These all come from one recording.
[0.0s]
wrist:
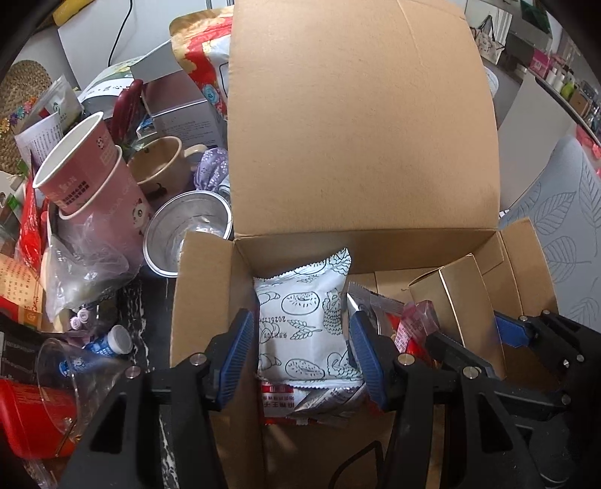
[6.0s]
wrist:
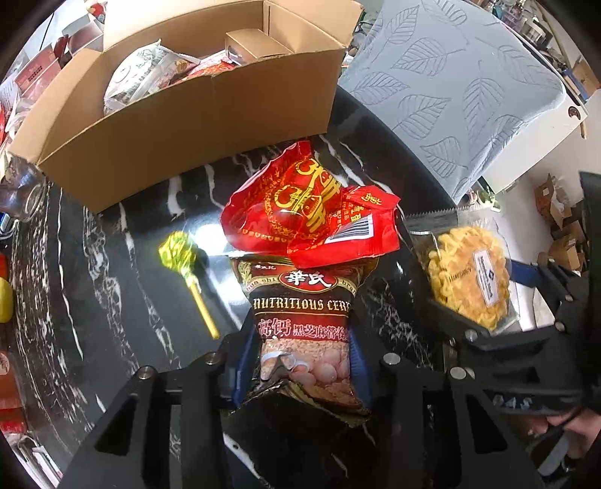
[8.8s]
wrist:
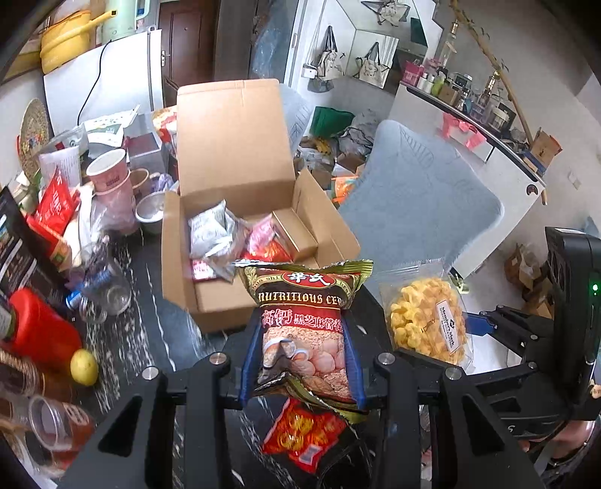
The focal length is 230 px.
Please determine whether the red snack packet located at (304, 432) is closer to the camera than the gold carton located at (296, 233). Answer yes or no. Yes.
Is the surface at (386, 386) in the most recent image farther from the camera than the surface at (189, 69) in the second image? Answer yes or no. No.
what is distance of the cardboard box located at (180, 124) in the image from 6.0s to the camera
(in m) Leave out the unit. 0.116
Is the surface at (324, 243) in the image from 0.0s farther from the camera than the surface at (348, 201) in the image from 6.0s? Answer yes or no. Yes.
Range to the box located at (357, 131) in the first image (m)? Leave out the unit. 0.131
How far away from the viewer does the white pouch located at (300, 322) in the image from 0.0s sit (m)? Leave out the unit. 0.150
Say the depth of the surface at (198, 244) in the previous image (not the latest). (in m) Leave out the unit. 0.150
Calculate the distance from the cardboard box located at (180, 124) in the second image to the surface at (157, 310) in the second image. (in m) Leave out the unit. 0.125
